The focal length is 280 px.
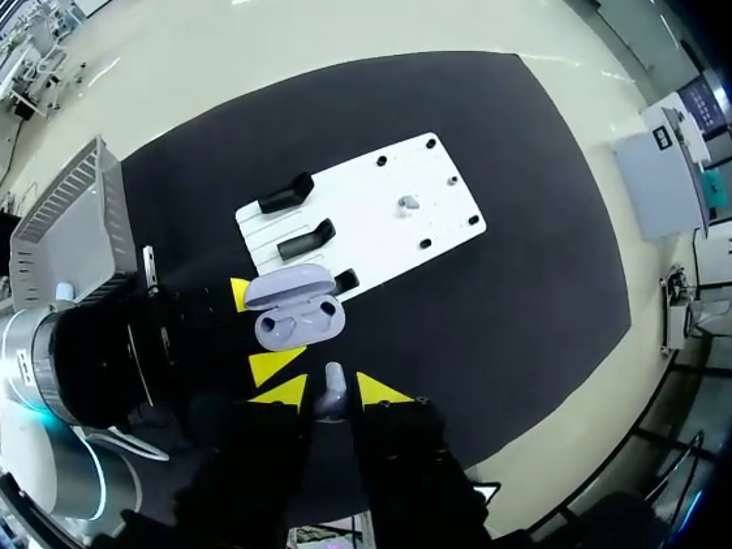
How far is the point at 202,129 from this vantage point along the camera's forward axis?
0.317m

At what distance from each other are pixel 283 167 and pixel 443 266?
24.1 cm

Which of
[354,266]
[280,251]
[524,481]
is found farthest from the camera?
[524,481]

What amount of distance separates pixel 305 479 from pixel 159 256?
363mm

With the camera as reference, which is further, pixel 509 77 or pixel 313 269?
pixel 509 77

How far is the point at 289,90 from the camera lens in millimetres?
340

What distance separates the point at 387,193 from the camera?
337mm

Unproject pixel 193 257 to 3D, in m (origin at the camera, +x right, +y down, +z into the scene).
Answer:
(-0.218, -0.023, 0.301)

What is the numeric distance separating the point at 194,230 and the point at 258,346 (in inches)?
9.77

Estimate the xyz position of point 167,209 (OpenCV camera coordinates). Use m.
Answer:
(-0.271, -0.092, 0.301)

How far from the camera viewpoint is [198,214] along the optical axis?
12.07 inches

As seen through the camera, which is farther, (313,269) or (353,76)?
(353,76)

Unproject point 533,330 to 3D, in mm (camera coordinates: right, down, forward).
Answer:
(252, 81, 352)

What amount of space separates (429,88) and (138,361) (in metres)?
0.503

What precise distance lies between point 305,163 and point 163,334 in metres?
0.272

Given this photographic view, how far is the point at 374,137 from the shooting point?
0.347 metres

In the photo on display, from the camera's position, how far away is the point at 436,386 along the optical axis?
32.6 cm

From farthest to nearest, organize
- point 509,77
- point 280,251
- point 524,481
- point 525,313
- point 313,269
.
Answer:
point 524,481, point 509,77, point 525,313, point 280,251, point 313,269

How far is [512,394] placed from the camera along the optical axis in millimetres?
340

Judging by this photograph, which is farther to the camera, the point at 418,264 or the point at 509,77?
the point at 509,77

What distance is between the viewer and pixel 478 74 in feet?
1.278

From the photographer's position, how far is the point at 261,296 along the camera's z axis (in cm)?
13.0

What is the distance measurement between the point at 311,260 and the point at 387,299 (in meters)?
0.100
